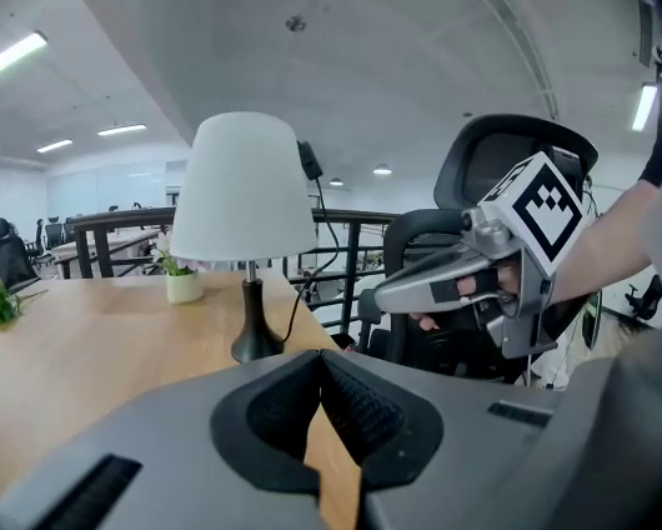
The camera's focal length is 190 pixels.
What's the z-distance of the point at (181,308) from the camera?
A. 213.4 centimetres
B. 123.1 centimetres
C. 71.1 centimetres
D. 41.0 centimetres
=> D
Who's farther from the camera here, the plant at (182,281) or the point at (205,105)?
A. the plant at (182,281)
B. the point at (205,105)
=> B
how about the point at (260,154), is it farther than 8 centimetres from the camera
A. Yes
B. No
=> A
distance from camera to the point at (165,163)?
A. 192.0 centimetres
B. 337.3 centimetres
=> B
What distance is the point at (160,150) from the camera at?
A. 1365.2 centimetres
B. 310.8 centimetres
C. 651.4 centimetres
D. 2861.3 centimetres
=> B
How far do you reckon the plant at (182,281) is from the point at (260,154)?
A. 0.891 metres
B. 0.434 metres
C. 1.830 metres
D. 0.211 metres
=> B
